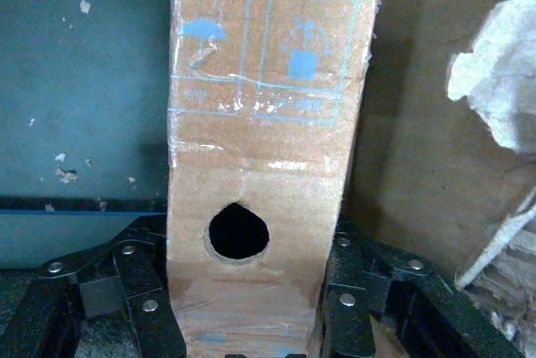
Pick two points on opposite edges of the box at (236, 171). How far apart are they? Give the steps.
Physical size ≈ 5.1 cm
Edges: (169, 170), (346, 175)
Apparent size = √((346 - 169)² + (175 - 170)²) = 177 px
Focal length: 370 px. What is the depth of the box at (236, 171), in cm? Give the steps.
Depth = focal length × physical size / apparent size = 370 × 5.1 / 177 = 10.7 cm
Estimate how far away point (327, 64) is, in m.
0.097
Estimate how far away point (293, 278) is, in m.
0.116
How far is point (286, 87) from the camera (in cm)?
9.8
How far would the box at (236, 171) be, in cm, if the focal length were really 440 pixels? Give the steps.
Depth = focal length × physical size / apparent size = 440 × 5.1 / 177 = 12.7 cm
